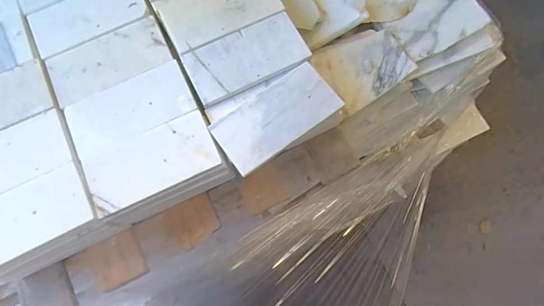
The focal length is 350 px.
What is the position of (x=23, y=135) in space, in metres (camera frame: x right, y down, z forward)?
(-0.299, -0.021, 0.426)

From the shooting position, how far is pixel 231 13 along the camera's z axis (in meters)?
0.468

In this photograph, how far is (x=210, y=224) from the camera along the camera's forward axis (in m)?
0.472

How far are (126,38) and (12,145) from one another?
7.41 inches

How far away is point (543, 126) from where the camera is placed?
1.230 m

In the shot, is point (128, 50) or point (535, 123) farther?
point (535, 123)

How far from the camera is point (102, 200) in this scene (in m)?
0.400

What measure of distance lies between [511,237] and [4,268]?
1.286m

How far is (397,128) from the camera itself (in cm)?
60.4

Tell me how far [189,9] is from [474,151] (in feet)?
3.389

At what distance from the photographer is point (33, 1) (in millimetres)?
483

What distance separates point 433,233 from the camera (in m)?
1.110

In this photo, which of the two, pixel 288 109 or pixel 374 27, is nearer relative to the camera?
pixel 288 109

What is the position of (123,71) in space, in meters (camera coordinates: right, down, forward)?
(-0.189, -0.104, 0.451)

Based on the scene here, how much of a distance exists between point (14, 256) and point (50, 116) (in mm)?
164

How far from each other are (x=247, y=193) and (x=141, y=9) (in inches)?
11.26

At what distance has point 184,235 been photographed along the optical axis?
46.6 centimetres

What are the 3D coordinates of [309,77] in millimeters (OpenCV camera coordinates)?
(47, -95, 442)

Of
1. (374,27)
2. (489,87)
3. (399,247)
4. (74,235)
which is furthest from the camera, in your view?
(489,87)

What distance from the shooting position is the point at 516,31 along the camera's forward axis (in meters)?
1.216

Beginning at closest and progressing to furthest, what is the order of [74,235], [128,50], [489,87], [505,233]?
[74,235] → [128,50] → [505,233] → [489,87]

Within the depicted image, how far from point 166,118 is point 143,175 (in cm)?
7.4

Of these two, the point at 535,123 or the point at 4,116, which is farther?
the point at 535,123
